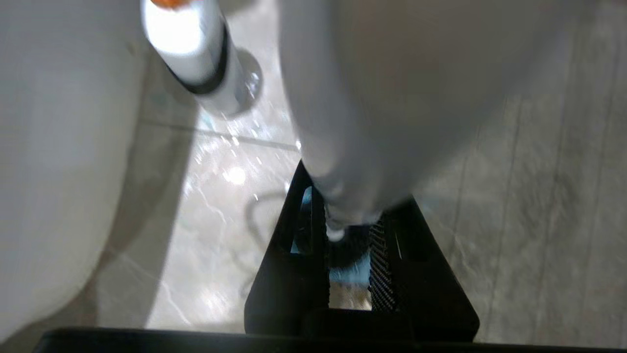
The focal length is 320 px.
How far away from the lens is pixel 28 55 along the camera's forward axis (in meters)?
0.29

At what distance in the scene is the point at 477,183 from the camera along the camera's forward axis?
1.581ft

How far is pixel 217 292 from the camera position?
1.510 ft

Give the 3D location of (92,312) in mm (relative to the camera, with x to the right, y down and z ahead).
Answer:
(-323, 197, 451)

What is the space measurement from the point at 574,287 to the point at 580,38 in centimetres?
40.0

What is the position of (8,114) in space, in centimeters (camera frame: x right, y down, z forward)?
(-28.3, -5.8, 28.8)

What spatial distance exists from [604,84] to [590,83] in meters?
0.03

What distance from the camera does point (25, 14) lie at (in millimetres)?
284

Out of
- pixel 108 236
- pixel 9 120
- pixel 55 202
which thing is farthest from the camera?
pixel 108 236

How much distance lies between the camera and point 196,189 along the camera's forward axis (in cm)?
46.3

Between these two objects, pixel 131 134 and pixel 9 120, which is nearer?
pixel 9 120

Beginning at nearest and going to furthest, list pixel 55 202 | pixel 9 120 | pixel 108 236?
pixel 9 120 → pixel 55 202 → pixel 108 236

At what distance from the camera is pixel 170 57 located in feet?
0.86

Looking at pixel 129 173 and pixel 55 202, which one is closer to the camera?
pixel 55 202

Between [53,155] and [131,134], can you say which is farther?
[131,134]

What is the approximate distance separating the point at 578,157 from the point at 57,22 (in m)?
0.72

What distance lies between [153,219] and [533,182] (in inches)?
23.08

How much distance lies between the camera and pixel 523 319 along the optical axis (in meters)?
0.47

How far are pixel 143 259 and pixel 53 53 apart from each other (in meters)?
0.28

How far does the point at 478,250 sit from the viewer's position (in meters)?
0.47

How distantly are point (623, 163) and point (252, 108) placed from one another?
60.4cm

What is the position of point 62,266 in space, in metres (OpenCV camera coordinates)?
(-0.332, 0.118, 0.408)

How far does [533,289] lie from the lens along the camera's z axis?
0.48 metres
